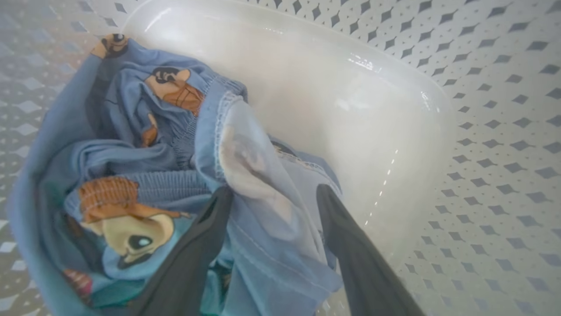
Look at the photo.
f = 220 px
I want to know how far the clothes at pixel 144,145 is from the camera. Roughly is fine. About 139 millimeters
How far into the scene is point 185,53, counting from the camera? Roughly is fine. About 140 millimeters
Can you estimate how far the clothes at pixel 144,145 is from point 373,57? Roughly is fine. About 157 millimeters
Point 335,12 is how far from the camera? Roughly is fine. About 117 millimeters
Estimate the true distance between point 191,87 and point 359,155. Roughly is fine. About 121 millimeters
